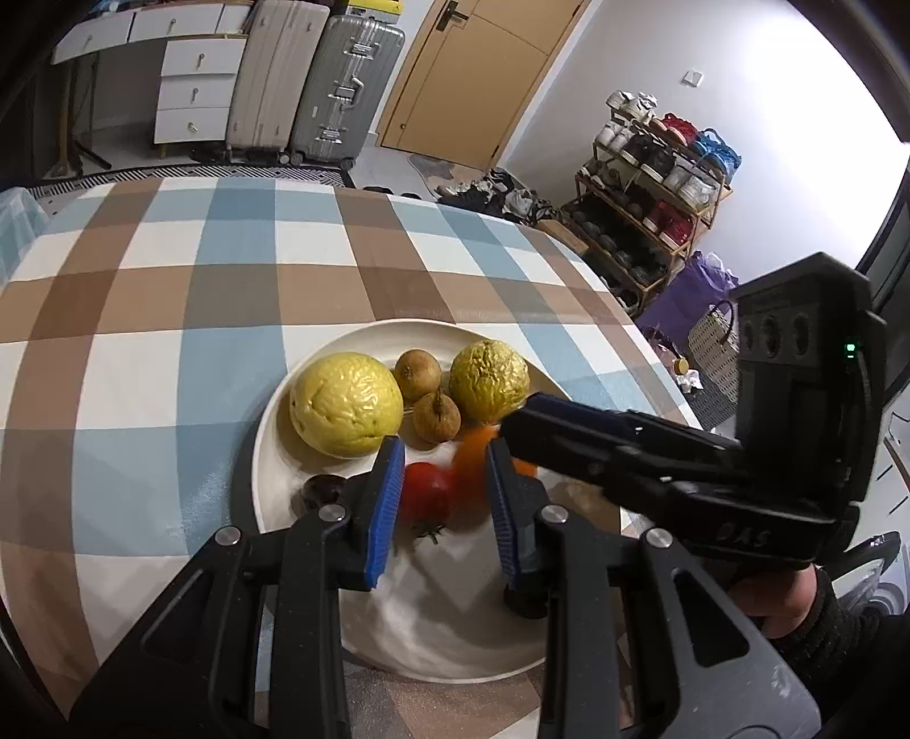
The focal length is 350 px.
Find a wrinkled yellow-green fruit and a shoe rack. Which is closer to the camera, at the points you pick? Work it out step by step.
Wrinkled yellow-green fruit: at (346, 398), depth ≈ 13.5 cm
Shoe rack: at (703, 216), depth ≈ 118.8 cm
Depths: 13.5 < 118.8
Answer: wrinkled yellow-green fruit
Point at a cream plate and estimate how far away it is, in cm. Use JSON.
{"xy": [434, 619], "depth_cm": 12.6}
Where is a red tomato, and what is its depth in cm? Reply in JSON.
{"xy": [427, 498], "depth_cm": 13.9}
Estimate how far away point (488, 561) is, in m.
0.16
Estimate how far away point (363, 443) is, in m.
0.14
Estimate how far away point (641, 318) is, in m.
1.43
